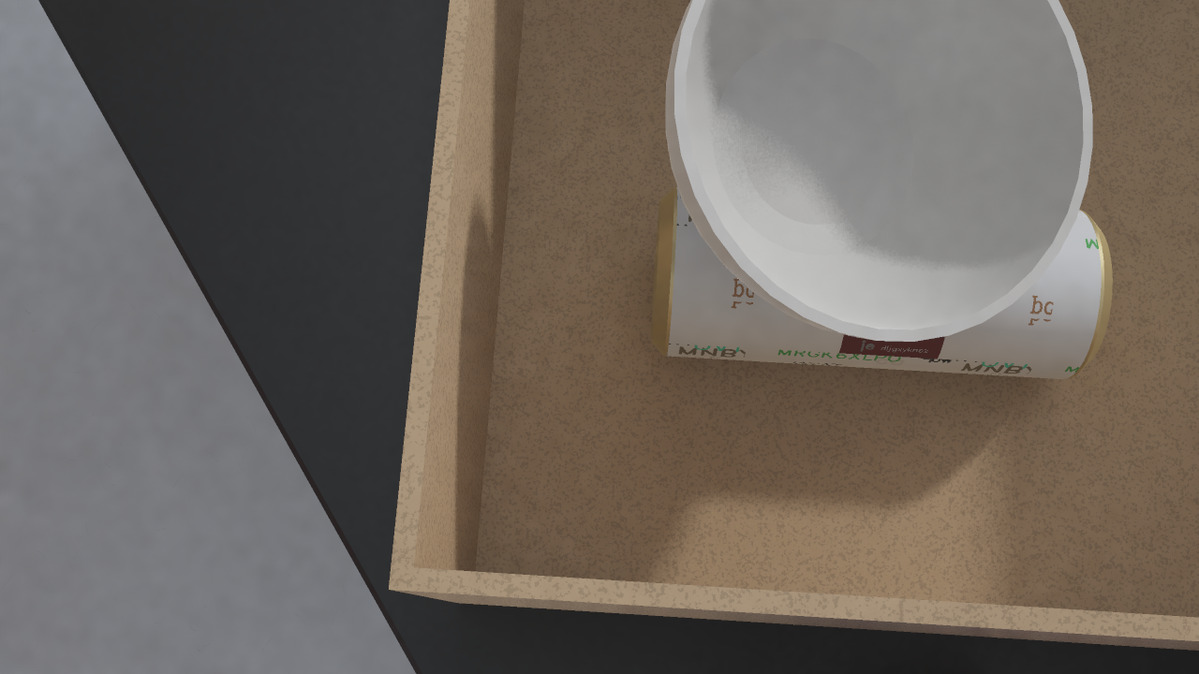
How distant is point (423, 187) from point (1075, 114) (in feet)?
0.696

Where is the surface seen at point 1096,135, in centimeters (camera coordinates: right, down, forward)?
(17.3, -7.0, 41.2)

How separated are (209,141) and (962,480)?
28.3 centimetres

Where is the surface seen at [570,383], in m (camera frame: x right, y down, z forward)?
(-0.009, 0.015, 0.392)

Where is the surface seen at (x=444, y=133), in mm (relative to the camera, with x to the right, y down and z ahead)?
(-38, -50, 288)

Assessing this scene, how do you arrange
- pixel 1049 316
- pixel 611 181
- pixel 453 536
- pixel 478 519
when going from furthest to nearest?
1. pixel 611 181
2. pixel 478 519
3. pixel 1049 316
4. pixel 453 536

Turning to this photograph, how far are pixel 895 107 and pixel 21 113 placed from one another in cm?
129.5

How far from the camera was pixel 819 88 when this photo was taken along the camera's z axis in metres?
0.346

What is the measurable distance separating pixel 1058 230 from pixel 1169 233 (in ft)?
0.388

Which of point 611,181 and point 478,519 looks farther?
point 611,181

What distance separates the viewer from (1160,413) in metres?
0.388

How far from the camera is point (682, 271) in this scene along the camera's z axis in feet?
1.139

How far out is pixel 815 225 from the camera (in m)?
0.343

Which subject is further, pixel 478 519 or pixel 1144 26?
pixel 1144 26

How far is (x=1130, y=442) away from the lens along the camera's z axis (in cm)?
38.6

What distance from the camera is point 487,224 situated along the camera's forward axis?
35.8cm

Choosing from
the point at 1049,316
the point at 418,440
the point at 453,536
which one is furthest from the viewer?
the point at 1049,316

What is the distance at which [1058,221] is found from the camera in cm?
31.3

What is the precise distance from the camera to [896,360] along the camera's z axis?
36.0 cm

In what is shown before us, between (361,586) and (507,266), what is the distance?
3.002ft

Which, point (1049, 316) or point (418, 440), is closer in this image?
point (418, 440)

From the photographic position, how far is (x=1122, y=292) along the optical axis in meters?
0.398

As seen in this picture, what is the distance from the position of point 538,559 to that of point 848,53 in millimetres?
183
